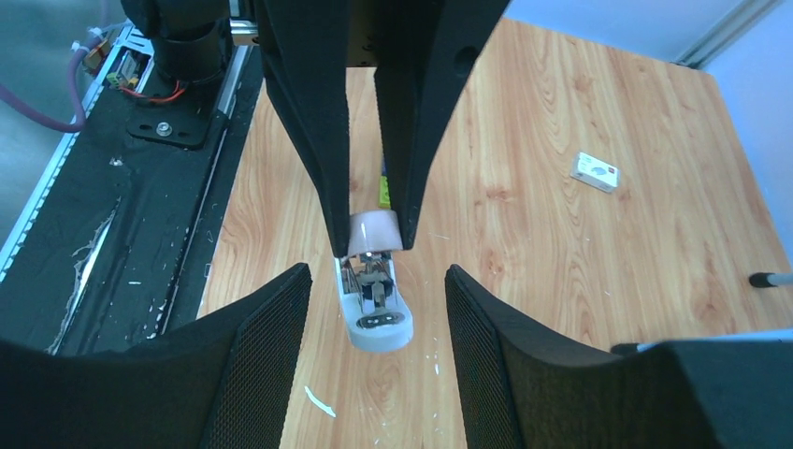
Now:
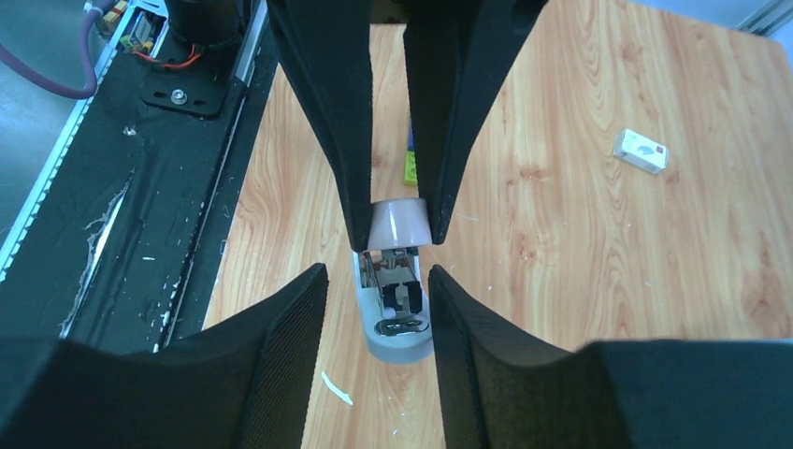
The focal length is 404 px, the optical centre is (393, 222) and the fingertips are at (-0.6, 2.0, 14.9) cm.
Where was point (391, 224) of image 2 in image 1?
[367, 231]
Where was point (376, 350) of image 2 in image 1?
[357, 340]
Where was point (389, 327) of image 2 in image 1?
[369, 322]
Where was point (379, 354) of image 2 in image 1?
[360, 344]
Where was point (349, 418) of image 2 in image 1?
[332, 430]
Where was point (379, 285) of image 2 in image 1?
[359, 288]
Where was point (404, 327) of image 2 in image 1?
[382, 321]
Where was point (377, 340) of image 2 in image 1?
[358, 332]
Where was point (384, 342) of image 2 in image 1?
[365, 334]
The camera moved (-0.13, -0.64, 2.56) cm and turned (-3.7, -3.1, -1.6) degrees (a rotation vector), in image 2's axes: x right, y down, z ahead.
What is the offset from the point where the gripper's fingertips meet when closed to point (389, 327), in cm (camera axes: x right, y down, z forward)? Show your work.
In image 1: (369, 322)
Lens distortion: small
Without the rotation = (369, 322) rotated by (3.7, 3.1, 1.6) degrees = (389, 294)
Shift in y = 294 − 327 = -33 px
Pixels from centre = 294 − 222 = 72 px
Depth = (focal length × move down − pixels from centre × move ahead) ÷ shift = (404 × (-0.64) − 72 × 2.56) ÷ (-33) = (-258.56 − 184.32) ÷ (-33) = -442.88 ÷ (-33) = 13.4 cm
Right of the camera = (x − centre x) × depth ÷ focal length = (389 − 393) × 13.4 ÷ 404 = -0.1 cm
Down from the camera = (y − centre y) × depth ÷ focal length = (327 − 222) × 13.4 ÷ 404 = 3.5 cm
From the fingertips = (right, down, depth) − fingertips = (-0.1, 3.5, 13.4) − (-0.6, 2.0, 14.9) = (0.5, 1.5, -1.5) cm
Between the fingers? yes
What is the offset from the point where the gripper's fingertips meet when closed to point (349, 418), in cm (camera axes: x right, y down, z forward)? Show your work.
In image 1: (332, 430)
Lens distortion: small
Without the rotation = (332, 430) rotated by (3.7, 3.1, 1.6) degrees = (350, 395)
Shift in y = 395 − 418 = -23 px
Pixels from centre = 395 − 222 = 173 px
Depth = (focal length × move down − pixels from centre × move ahead) ÷ shift = (404 × (-0.64) − 173 × 2.56) ÷ (-23) = (-258.56 − 442.88) ÷ (-23) = -701.44 ÷ (-23) = 30.5 cm
Right of the camera ≈ -3.3 cm
Down from the camera ≈ 15.0 cm
From the fingertips = (right, down, depth) − fingertips = (-3.3, 15.0, 30.5) − (-0.6, 2.0, 14.9) = (-2.7, 13.0, 15.6) cm
Between the fingers? no
